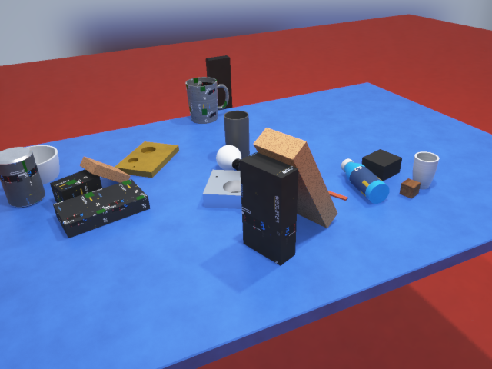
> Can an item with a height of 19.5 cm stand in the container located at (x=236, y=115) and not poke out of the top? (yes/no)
no
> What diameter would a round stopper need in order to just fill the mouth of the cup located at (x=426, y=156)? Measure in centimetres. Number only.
4.1
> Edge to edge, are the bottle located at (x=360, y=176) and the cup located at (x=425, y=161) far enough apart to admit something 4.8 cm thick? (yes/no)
yes
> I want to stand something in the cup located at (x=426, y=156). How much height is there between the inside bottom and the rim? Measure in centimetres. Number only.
6.5
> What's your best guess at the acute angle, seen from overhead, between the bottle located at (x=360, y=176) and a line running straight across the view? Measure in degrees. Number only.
73
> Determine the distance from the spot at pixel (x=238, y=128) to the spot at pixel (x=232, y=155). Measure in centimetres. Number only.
8.3
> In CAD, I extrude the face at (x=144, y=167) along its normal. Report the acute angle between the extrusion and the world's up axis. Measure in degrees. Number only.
1
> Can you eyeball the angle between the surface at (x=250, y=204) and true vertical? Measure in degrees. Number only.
0
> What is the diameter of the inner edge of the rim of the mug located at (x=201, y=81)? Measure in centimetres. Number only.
8.5
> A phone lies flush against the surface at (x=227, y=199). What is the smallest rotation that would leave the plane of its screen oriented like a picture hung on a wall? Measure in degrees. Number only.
0
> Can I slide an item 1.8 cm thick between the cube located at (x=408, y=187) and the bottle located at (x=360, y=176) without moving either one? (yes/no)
yes
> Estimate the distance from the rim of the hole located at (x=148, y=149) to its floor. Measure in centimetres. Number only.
1.3
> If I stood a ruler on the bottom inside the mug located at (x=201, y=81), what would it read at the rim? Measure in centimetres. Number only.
11.3
